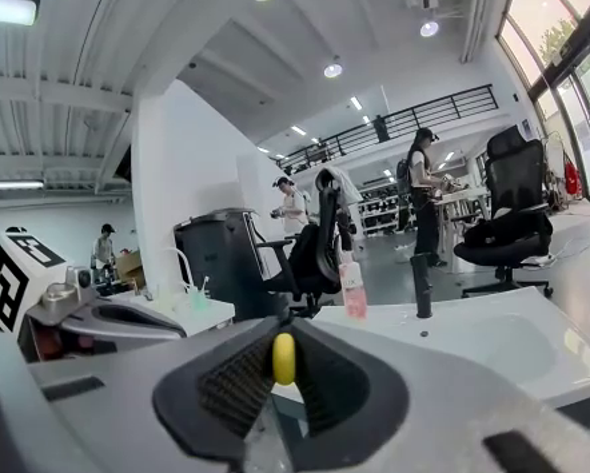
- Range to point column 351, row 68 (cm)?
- 436.5 cm
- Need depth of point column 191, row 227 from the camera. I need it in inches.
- 59.3 in
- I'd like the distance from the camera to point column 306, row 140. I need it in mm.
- 6315 mm
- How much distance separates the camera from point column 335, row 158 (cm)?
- 586.8 cm
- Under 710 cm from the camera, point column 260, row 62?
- yes
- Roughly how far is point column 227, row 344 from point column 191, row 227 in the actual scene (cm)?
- 164.3 cm
